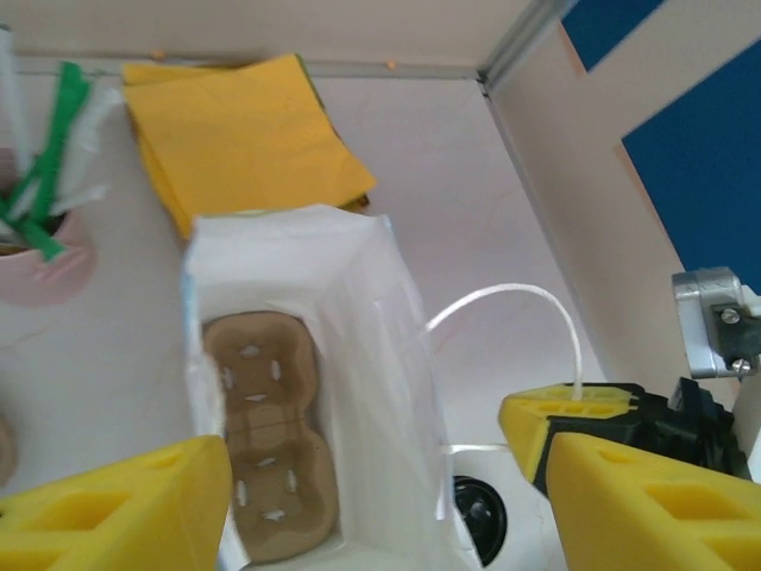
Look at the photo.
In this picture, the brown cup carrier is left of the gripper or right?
left
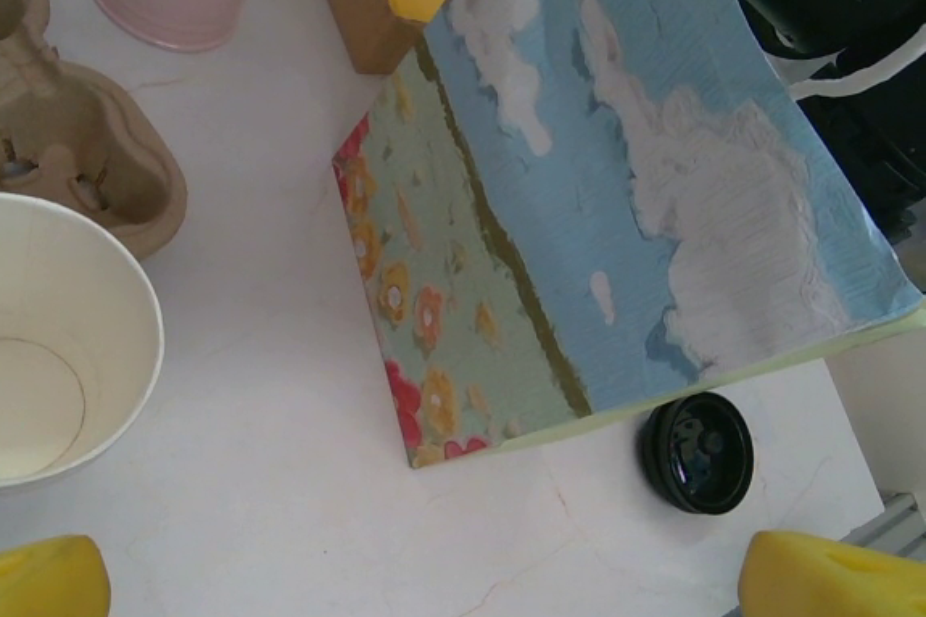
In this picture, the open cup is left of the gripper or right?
left
